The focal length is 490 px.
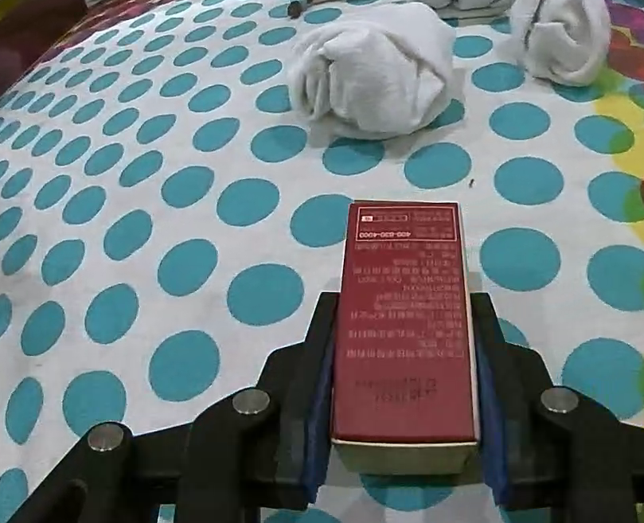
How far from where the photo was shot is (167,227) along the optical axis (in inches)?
7.24

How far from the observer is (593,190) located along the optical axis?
14.6 centimetres

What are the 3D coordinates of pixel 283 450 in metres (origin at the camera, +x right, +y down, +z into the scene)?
(-0.007, 0.030, 0.074)

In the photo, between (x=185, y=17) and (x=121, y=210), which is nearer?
(x=121, y=210)

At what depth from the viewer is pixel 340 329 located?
0.10 m

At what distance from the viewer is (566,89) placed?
0.597 ft

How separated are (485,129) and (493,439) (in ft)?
0.45

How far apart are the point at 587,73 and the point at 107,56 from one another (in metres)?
0.33

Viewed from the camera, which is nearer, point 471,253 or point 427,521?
point 427,521

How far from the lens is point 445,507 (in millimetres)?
101

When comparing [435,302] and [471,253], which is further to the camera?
[471,253]

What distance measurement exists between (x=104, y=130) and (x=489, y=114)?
20.2 cm

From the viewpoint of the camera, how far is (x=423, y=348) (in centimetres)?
9.3

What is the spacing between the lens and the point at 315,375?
0.09m

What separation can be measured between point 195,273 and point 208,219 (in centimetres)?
2.6

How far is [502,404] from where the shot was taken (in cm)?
7.6

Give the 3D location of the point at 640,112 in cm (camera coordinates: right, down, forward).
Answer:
(12.9, -5.8, 16.3)
